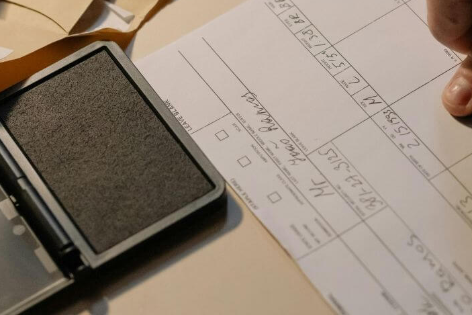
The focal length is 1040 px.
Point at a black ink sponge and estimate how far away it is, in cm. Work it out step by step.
Location: (103, 150)
Opposite edges: (32, 86), (168, 213)
Apparent span = √((168 − 32)² + (213 − 86)²) = 186 px
Actual span ≈ 7.6 cm
Distance from the camera = focal length × actual span ÷ apparent span = 1040 × 7.6 ÷ 186 = 42.5 cm
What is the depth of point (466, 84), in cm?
43.1
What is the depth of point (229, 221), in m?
0.419
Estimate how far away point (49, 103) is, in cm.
43.7
